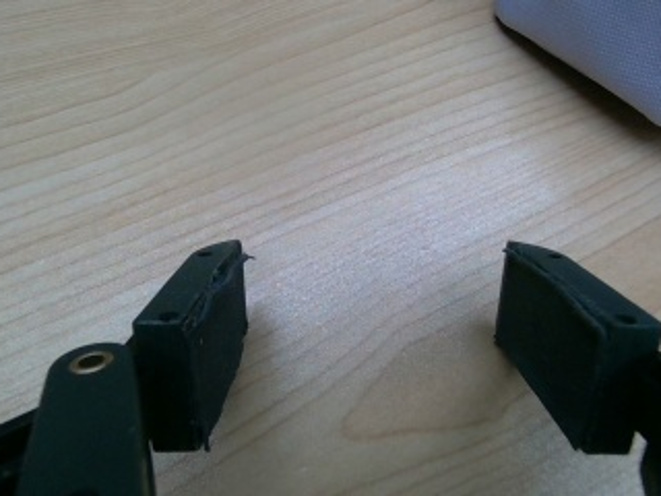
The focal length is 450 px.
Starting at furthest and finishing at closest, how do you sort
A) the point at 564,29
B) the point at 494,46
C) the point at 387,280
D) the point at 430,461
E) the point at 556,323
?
1. the point at 494,46
2. the point at 564,29
3. the point at 387,280
4. the point at 430,461
5. the point at 556,323

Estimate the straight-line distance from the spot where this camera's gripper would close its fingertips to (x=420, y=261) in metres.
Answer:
0.015

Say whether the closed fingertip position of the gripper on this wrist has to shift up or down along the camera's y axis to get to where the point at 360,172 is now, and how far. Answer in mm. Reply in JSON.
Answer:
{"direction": "up", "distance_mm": 30}

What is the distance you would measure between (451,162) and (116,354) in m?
0.104

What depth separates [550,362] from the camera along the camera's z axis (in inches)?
2.91

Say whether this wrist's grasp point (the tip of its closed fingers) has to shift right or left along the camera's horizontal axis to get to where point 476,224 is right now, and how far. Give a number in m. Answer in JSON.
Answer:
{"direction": "right", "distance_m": 0.030}

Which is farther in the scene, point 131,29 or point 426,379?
point 131,29

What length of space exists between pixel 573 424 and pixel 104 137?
14.2 cm

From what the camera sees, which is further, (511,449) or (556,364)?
(511,449)

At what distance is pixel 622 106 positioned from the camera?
14.5 centimetres

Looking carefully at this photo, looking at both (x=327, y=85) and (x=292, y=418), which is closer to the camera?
(x=292, y=418)

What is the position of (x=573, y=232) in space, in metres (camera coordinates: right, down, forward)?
(0.065, -0.004, 0.121)

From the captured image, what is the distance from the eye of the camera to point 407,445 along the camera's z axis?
94 millimetres

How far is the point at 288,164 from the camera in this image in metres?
0.132

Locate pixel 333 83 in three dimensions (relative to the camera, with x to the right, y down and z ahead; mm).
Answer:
(1, -55, 150)

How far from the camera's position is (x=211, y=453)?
0.306 feet

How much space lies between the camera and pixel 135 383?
0.060 meters

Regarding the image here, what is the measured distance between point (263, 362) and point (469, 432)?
0.048 metres

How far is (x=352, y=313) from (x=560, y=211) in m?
0.066

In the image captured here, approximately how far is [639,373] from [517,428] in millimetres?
41

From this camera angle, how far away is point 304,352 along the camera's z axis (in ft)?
0.341

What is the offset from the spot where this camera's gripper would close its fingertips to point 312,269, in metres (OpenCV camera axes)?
(-0.014, -0.002, 0.001)

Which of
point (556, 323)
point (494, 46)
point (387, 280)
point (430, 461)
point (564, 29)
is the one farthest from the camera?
point (494, 46)

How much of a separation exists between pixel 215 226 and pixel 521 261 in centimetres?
7.8

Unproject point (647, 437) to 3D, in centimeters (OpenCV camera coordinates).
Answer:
(4.3, 2.6, 6.1)

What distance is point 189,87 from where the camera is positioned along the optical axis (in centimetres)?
14.9

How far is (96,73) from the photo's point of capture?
0.153m
